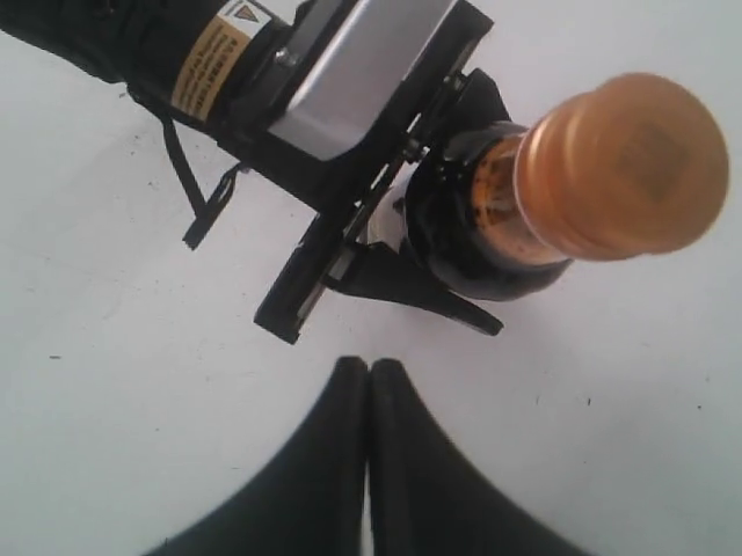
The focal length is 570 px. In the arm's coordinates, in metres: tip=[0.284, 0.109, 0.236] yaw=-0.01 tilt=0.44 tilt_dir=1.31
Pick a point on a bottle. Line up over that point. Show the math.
Bottle: pixel (619, 176)
Going straight down, the gripper lands at: (316, 332)
Error right in the picture ≈ 0.053 m
Error up in the picture ≈ 0.050 m
Picture right, in the arm's axes = (cos(yaw), sin(yaw)) = (cos(-0.01), sin(-0.01)) = (1.000, -0.010)
Picture up, in the arm's axes = (-sin(yaw), cos(yaw)) = (0.010, 1.000)
Move = error right * picture right + error up * picture up = 0.053 * (1.000, -0.010) + 0.050 * (0.010, 1.000) = (0.053, 0.049) m
Target = tip + move = (0.284, 0.109) + (0.053, 0.049) = (0.337, 0.158) m
Distance to move = sqrt(0.053^2 + 0.049^2) = 0.072 m
Lined up before moving (within 0.02 m)? 0.072 >= 0.02, so no
